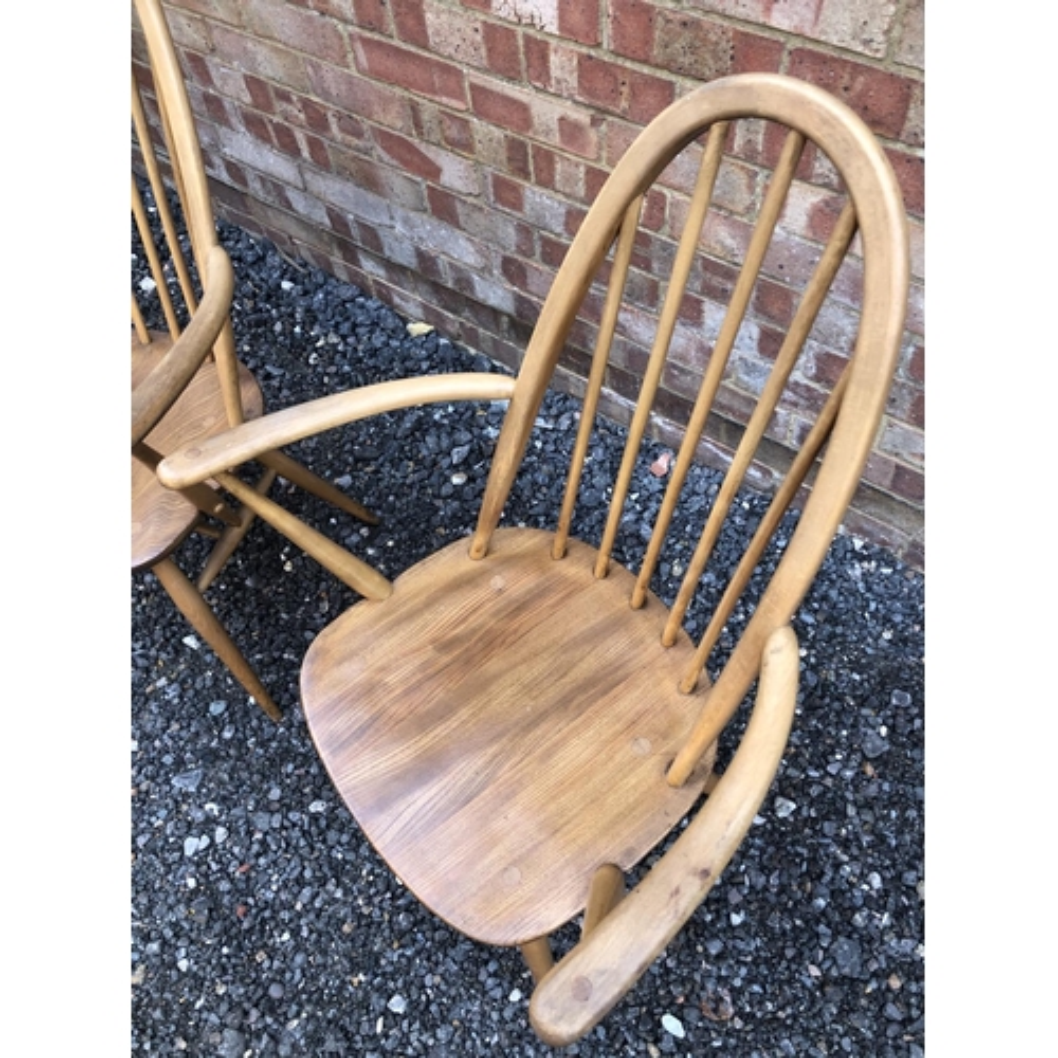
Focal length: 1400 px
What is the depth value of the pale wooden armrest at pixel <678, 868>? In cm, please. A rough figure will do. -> 100
